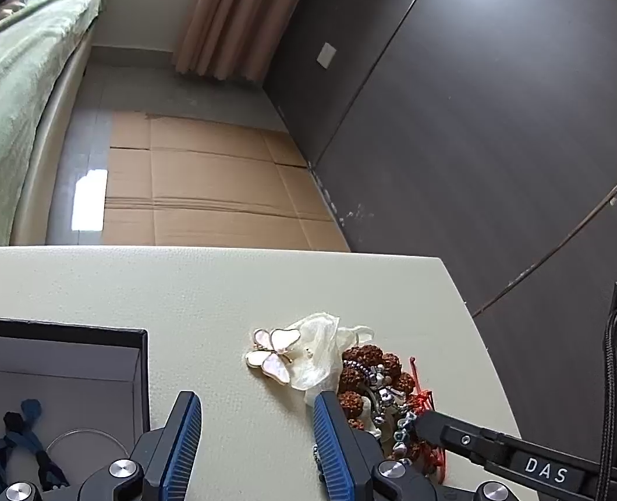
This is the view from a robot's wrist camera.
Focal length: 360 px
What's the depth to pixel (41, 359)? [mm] 125 millimeters
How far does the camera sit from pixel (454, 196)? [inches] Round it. 30 inches
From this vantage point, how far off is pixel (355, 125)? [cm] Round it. 106 centimeters
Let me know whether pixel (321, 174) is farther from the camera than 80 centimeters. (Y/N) Y
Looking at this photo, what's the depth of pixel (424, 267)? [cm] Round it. 36 centimeters
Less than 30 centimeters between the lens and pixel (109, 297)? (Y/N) Y
